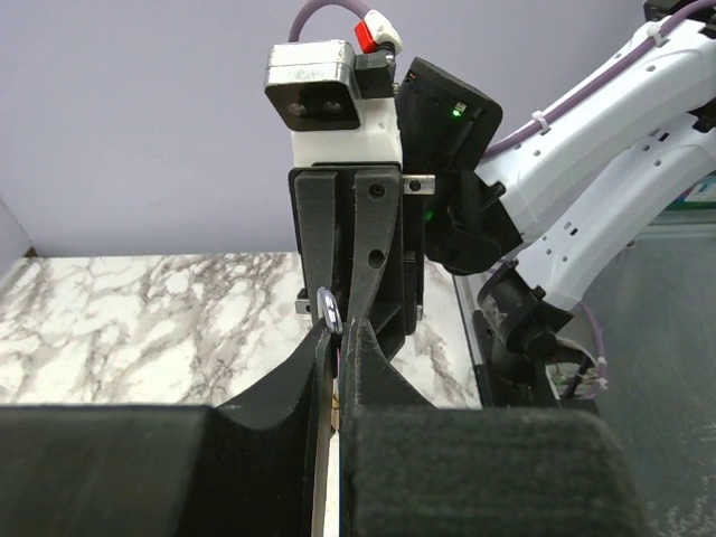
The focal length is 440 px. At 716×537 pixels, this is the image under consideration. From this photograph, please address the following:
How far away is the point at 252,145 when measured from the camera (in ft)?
2.18

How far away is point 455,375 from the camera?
1.780 ft

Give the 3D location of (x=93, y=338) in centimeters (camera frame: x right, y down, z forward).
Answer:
(-37.5, 8.9, 60.7)

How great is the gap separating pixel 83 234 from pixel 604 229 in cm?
81.6

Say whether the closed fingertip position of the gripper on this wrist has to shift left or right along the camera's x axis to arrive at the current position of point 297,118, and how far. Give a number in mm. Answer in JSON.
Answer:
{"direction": "left", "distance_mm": 26}

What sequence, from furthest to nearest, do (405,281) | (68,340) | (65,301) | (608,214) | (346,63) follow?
(65,301), (68,340), (608,214), (405,281), (346,63)

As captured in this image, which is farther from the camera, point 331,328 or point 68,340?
point 68,340

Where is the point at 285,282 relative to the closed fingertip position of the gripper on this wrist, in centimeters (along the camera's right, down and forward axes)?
(-11.2, -0.6, 53.7)

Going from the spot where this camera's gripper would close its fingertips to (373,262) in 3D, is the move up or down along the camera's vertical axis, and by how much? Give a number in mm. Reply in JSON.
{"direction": "up", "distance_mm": 25}

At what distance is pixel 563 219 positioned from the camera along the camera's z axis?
426 mm

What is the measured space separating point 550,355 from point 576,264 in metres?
0.11

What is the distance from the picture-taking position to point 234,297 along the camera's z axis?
26.07 inches

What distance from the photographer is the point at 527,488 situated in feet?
0.10

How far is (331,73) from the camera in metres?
0.19

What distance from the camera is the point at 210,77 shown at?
1.972 ft

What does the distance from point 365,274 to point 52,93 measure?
65.1cm

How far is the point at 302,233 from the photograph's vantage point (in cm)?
22.5

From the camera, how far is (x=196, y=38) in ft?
1.87

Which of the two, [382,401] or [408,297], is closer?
[382,401]

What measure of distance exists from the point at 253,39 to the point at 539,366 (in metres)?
0.54

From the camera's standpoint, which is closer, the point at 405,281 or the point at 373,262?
the point at 373,262

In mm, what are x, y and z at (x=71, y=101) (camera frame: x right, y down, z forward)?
(-419, -249, 623)

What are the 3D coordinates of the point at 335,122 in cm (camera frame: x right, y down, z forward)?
(-1.4, -7.8, 22.4)

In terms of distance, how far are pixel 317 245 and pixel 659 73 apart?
278 millimetres

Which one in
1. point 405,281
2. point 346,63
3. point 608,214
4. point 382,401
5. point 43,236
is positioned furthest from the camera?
point 43,236

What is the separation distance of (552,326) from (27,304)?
0.74 metres

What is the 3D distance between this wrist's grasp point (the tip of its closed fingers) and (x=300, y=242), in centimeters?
9.7
